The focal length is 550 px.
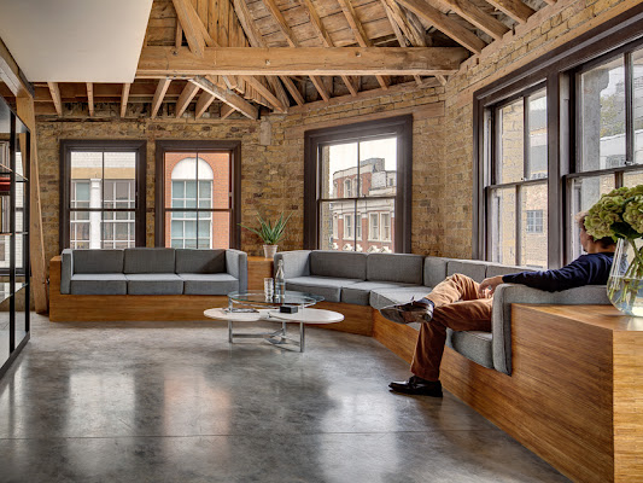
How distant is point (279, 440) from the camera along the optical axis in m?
2.82

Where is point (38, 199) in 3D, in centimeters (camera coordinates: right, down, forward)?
(-333, -49, 663)

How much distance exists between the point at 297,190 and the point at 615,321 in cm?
558

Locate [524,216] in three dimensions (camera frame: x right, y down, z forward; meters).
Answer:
(1.82, -0.22, 4.87)

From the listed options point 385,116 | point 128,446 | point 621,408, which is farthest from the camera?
point 385,116

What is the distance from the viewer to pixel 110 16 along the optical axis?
4.15m

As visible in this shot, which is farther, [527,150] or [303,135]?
[303,135]

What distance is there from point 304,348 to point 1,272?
248 cm

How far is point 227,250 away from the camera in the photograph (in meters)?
7.19

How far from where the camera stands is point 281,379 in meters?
3.95

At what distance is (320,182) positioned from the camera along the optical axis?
24.3ft

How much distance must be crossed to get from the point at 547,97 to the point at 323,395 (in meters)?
2.94

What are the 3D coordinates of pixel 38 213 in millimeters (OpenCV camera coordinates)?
(-3340, -334, 6654)

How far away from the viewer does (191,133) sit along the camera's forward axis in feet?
26.1

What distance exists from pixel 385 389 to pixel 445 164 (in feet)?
10.5

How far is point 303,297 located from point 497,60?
9.42 feet

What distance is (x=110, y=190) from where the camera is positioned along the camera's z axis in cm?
781

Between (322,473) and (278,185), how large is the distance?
568cm

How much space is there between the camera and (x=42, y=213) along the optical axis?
7.90 m

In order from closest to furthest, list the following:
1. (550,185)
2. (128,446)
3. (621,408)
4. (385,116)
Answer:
1. (621,408)
2. (128,446)
3. (550,185)
4. (385,116)

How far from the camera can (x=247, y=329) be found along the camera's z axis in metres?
5.89

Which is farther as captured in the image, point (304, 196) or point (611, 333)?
point (304, 196)

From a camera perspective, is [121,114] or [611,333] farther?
[121,114]
